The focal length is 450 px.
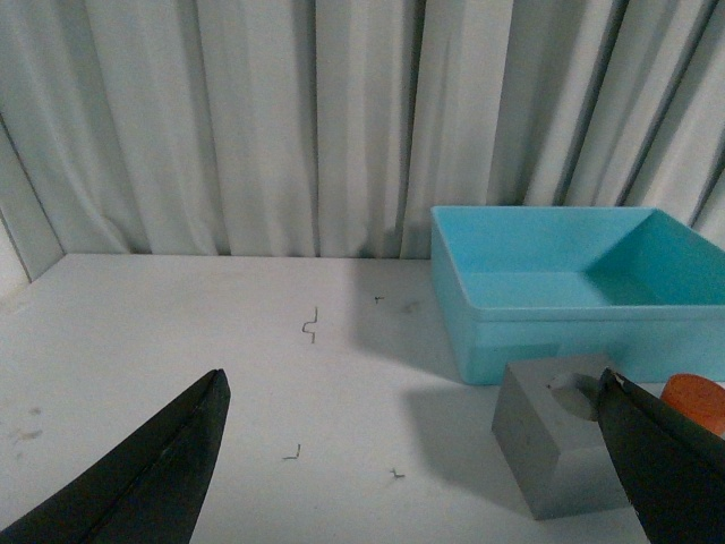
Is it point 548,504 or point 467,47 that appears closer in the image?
point 548,504

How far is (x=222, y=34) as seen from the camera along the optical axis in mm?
493

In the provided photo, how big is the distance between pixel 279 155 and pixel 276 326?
218 millimetres

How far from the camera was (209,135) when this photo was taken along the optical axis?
22.73 inches

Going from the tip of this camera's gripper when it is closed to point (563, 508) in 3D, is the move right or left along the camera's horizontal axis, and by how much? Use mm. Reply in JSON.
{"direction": "right", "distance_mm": 142}

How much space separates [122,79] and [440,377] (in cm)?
49.3

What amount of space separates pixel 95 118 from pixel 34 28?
0.342 feet

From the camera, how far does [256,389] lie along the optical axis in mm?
454

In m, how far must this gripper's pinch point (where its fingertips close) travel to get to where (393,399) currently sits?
0.356

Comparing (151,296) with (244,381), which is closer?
(244,381)

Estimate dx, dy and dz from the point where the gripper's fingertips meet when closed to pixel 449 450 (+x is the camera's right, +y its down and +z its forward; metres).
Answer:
(0.067, 0.129, 0.292)

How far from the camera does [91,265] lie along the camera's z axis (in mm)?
647

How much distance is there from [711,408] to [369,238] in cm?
44.4

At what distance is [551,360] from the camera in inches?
14.68

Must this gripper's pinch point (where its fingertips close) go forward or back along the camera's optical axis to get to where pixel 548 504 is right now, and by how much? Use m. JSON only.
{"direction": "forward", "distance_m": 0.227}

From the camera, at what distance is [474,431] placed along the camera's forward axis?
16.17 inches

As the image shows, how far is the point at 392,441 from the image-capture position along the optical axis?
401 millimetres

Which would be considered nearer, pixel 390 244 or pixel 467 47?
pixel 467 47

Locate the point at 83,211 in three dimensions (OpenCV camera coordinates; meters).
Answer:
(-0.389, -0.094, 0.625)

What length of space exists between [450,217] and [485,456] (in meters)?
0.319

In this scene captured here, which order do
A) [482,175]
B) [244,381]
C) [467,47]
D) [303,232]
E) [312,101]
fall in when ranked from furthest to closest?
1. [303,232]
2. [482,175]
3. [312,101]
4. [467,47]
5. [244,381]

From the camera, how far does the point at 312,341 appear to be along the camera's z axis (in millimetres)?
516

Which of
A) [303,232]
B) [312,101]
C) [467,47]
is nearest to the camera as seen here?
[467,47]

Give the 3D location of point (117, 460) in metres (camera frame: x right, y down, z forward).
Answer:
(-0.039, 0.029, 0.070)

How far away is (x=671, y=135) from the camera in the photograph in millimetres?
569

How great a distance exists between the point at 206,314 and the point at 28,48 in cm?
36.1

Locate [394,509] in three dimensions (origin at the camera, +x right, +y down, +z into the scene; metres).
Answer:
(0.025, 0.178, 0.347)
